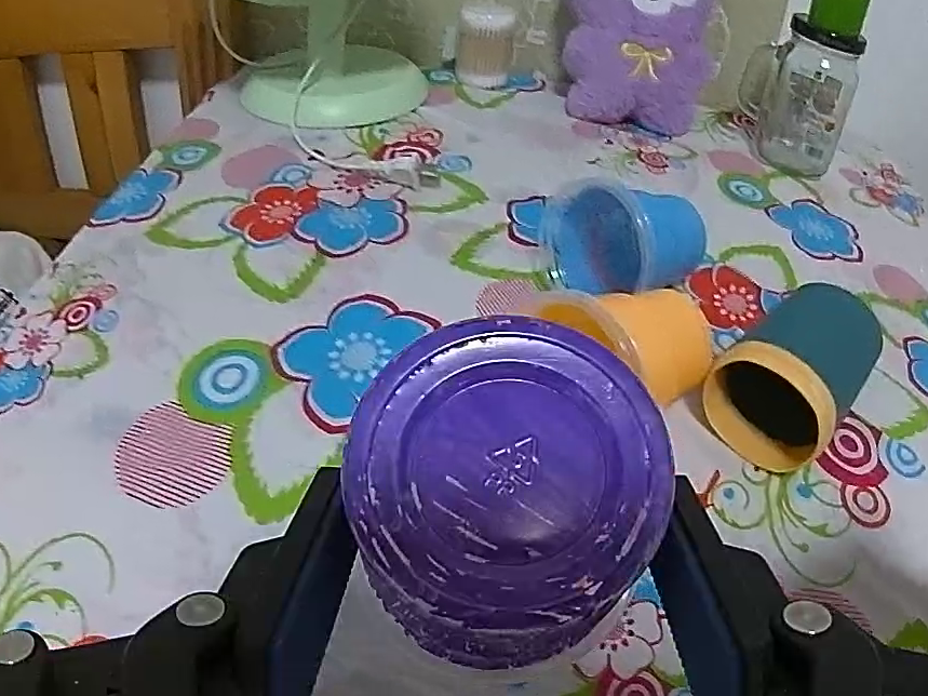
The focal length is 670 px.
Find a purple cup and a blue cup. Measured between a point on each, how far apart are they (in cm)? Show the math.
Purple cup: pixel (510, 466), depth ≈ 9.6 cm
Blue cup: pixel (612, 237), depth ≈ 37.0 cm
Gap across the image ≈ 9.1 cm
Depth gap = 37.0 − 9.6 = 27.4 cm
Straight-line distance = √(gap across the image² + depth gap²) = √(9.1² + 27.4²) = 28.9 cm
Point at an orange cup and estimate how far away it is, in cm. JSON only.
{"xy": [654, 330], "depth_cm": 27.4}
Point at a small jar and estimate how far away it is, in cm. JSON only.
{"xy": [798, 124], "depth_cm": 53.1}
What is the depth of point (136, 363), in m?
0.305
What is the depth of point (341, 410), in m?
0.301
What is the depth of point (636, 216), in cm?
32.9
